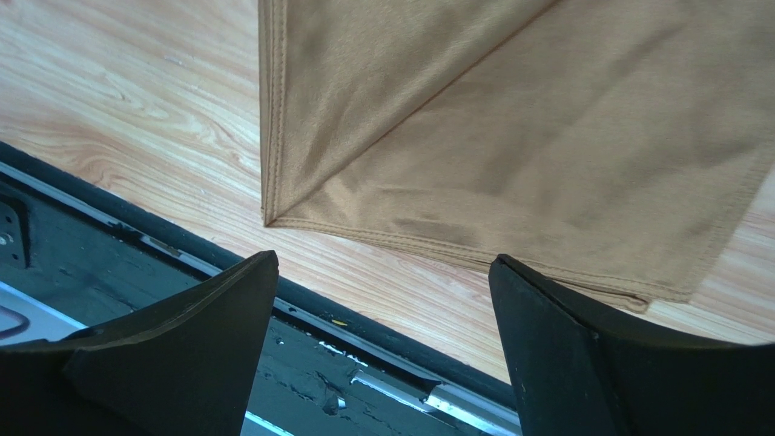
Q1. Robot, how far forward along the approach axis is the cloth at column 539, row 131 from your fingertips?
A. 1.8in
B. 2.9in
A1. B. 2.9in

Q2. how much do we shift the wrist sideways to center the fingers on the cloth
A. 3.1in right
B. 3.1in left
A2. A. 3.1in right

